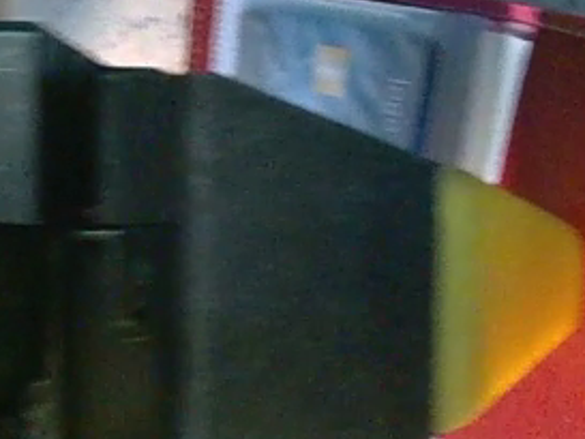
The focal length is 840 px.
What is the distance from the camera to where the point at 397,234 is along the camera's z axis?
10.8 centimetres

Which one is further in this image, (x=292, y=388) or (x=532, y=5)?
(x=532, y=5)

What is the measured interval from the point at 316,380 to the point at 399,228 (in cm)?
2.2

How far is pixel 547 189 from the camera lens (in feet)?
0.550

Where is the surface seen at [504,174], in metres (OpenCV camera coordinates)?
(0.043, -0.009, 0.173)

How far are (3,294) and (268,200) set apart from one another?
0.112 ft

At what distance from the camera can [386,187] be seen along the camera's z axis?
10.8 cm

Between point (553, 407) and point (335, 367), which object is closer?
point (335, 367)

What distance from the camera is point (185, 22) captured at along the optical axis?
0.754 feet

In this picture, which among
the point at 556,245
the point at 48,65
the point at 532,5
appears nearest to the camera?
the point at 48,65

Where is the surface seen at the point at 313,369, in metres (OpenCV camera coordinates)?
(0.003, 0.019, 0.108)

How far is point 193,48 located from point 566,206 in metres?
0.108

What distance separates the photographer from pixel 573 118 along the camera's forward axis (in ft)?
0.533

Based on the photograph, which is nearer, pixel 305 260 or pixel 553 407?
pixel 305 260

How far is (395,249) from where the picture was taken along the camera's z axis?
0.355 feet

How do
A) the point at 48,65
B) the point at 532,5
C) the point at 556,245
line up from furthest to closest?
the point at 532,5 → the point at 556,245 → the point at 48,65

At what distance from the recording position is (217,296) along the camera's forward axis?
10.6cm

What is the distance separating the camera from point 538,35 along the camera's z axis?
0.165m

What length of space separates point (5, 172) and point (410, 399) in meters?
0.058

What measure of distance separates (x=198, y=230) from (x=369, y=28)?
9.1cm

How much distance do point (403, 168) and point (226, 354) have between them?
33 mm

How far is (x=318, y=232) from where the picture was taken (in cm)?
10.7

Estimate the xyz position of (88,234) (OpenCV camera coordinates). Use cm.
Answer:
(-2.7, 0.2, 10.9)
